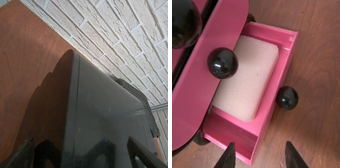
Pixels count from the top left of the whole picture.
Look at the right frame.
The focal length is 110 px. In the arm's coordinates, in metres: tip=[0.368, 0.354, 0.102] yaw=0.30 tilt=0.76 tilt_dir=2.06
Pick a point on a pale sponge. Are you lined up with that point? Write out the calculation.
Pale sponge: pixel (249, 82)
Going straight down, the gripper lands at: (271, 135)
Error right in the picture ≈ -0.027 m
Error up in the picture ≈ 0.070 m
Picture right, in the arm's axes = (cos(yaw), sin(yaw)) = (cos(0.30), sin(0.30)) = (0.955, 0.296)
Picture up, in the arm's axes = (-sin(yaw), cos(yaw)) = (-0.296, 0.955)
Move = error right · picture right + error up · picture up = -0.027 · (0.955, 0.296) + 0.070 · (-0.296, 0.955) = (-0.047, 0.059) m
New position = tip + move = (0.368, 0.354) + (-0.047, 0.059) = (0.321, 0.413) m
Length of the move = √((-0.047)² + 0.059²) = 0.075 m
Lined up (within 0.02 m)? 0.075 ≥ 0.02, so no
